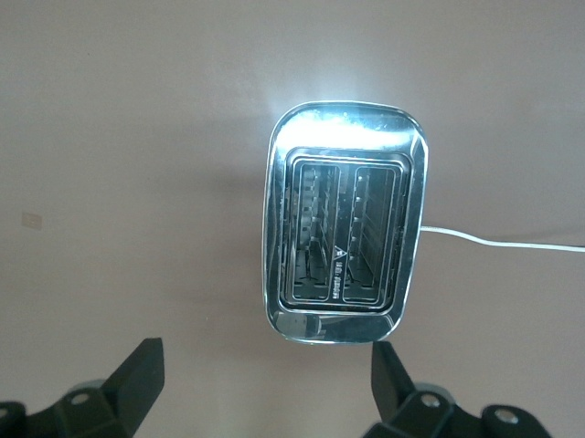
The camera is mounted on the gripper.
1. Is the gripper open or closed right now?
It's open.
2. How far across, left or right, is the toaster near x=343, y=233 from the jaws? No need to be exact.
right 60 mm
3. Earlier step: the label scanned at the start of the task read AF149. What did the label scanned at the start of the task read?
The label read AF149.
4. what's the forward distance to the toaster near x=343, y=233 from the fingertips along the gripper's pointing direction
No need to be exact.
187 mm
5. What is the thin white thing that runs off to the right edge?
It is a cord coming from the toaster.
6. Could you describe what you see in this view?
A shiny metallic toaster with two empty slots is seen from above on a plain pale surface, with a white cord running off to the right. Two dark gripper fingers reach in from the bottom corners, and a bright light reflects off the toaster's top.
